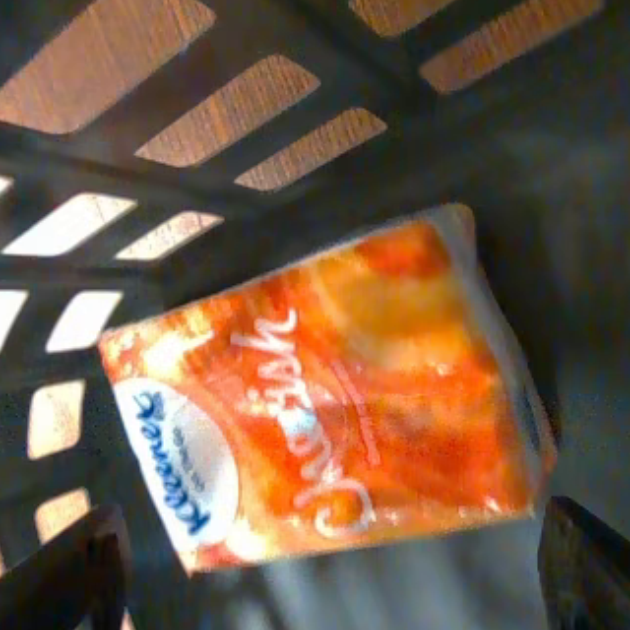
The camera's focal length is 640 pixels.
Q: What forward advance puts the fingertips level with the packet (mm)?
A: 18
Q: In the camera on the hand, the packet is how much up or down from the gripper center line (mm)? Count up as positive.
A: 8
